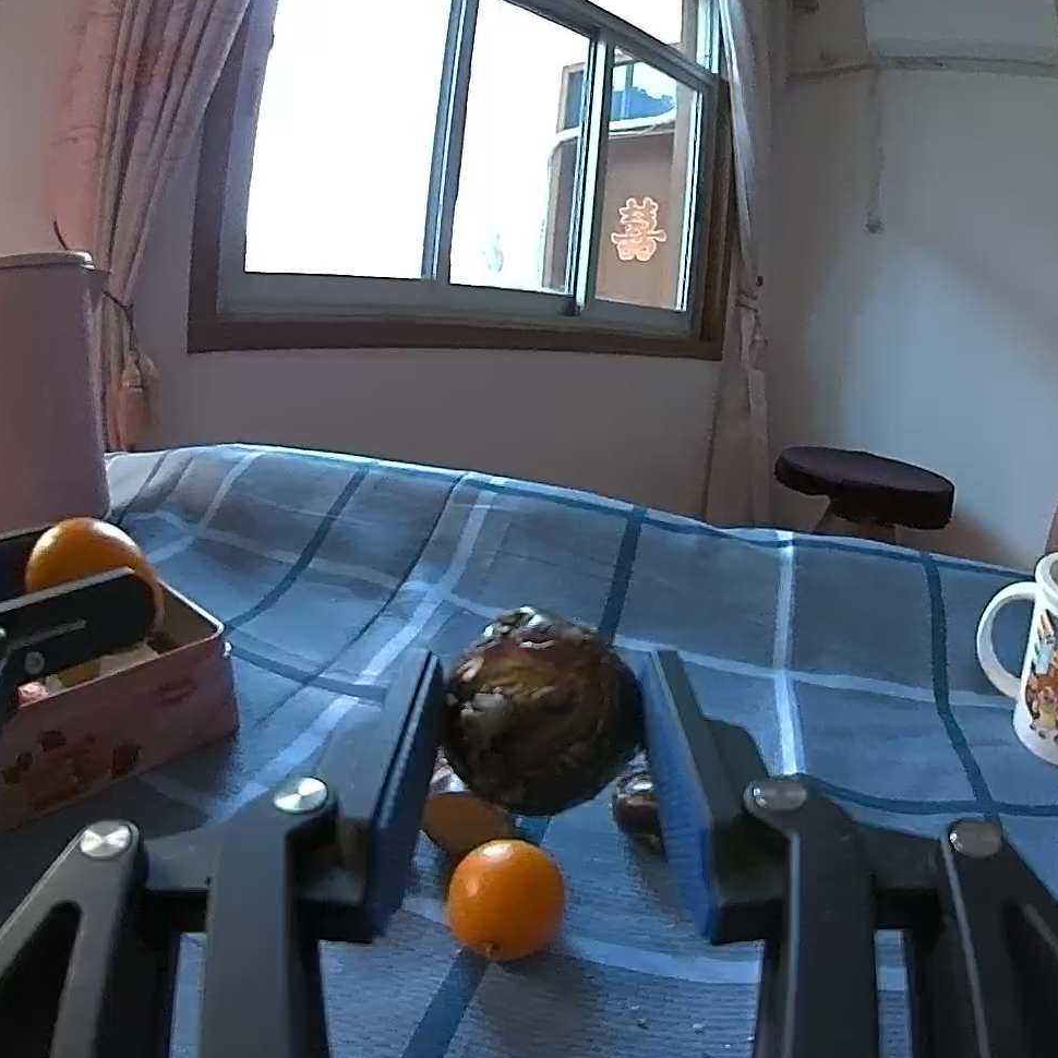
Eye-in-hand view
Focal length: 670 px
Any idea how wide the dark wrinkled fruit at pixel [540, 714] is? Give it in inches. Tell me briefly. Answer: About 1.4 inches across.
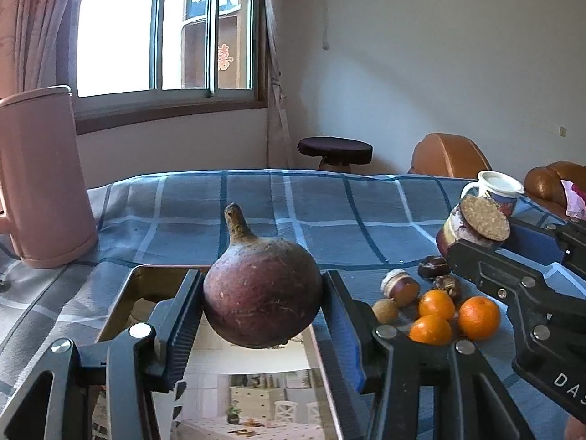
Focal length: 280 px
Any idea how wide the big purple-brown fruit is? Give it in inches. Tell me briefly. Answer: About 1.7 inches across.
